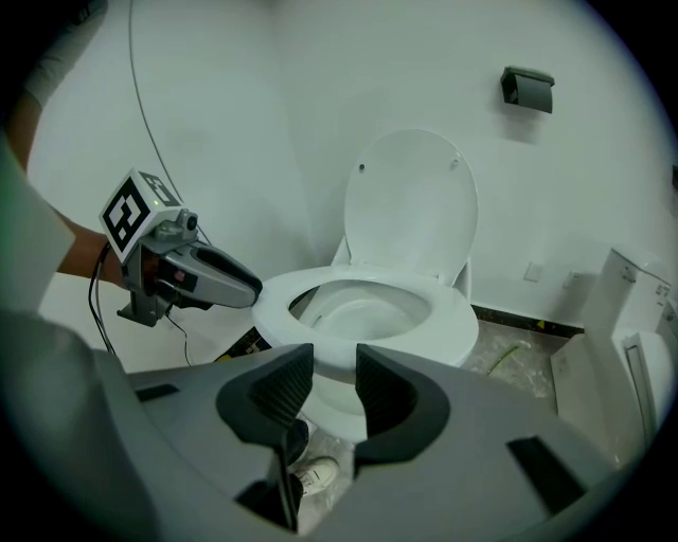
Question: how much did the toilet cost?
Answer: can't tell from the photo

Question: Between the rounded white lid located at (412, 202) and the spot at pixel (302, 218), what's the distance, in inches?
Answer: 30.0

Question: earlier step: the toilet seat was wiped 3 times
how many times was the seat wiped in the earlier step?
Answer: the seat was wiped 3 times.

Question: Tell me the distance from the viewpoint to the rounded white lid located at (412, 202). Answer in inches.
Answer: 15.1

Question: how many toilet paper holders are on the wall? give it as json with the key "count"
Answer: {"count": 1}

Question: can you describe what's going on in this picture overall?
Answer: it's a wide fisheye view of a white-walled bathroom with an open toilet in the middle. a gray gripper with black fingertips is in the foreground, and another hand-held gripper with a black and white marker cube is reaching in from the left. there's a paper holder on the wall and a white fixture off to the right.

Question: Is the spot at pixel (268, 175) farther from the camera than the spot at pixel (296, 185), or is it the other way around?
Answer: spot at pixel (296, 185)

